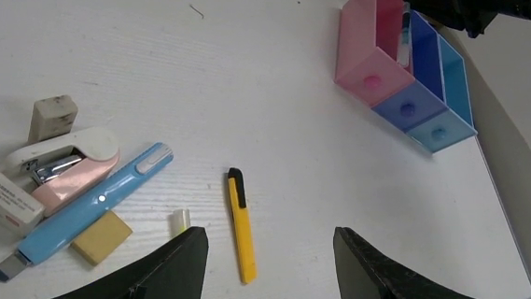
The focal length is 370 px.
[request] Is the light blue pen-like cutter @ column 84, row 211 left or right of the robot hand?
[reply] left
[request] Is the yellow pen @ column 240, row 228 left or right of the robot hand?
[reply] left
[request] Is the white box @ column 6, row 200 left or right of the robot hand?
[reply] left
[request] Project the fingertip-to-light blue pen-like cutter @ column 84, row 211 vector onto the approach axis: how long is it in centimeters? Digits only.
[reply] 6.4
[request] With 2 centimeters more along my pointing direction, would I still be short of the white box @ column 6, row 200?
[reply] yes
